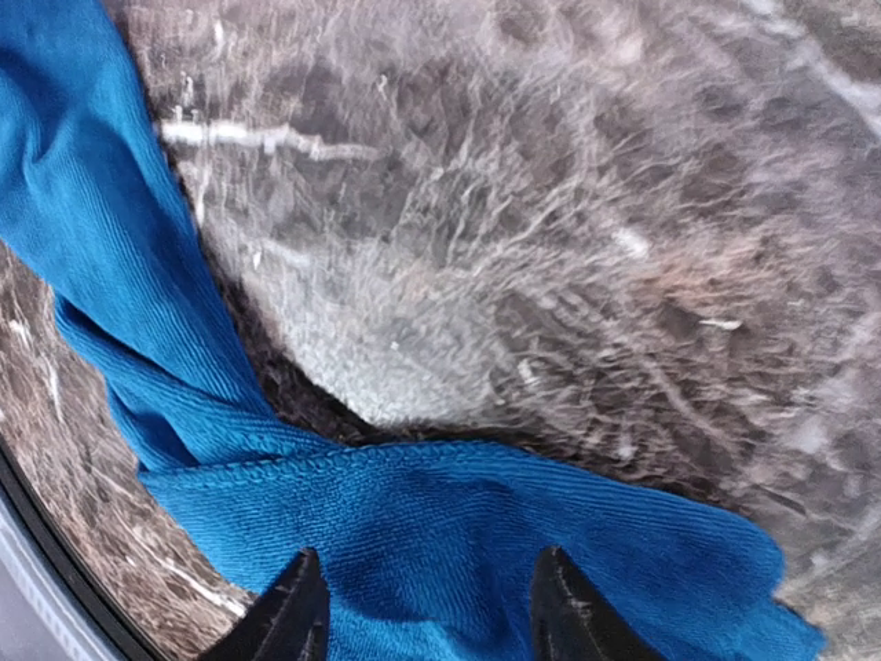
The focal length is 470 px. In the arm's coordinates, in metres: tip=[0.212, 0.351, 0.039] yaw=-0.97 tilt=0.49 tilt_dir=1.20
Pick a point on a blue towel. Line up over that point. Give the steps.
Blue towel: at (430, 533)
Going straight down, the gripper lands at: (442, 548)
Offset right in the image: about -0.004 m
Offset up in the image: about 0.004 m
Image right, in the arm's axes = (cos(yaw), sin(yaw)) = (cos(-0.97), sin(-0.97)) = (0.565, -0.825)
Image up, in the arm's axes = (-sin(yaw), cos(yaw)) = (0.825, 0.565)
Move = offset right * image right + offset up * image up = -0.004 * (0.565, -0.825) + 0.004 * (0.825, 0.565) = (0.001, 0.006) m
Target = tip + move = (0.212, 0.351) + (0.001, 0.006) = (0.213, 0.357) m
Distance to move = sqrt(0.001^2 + 0.006^2) = 0.006 m
Already lined up (within 0.02 m)? 0.006 < 0.02, so yes
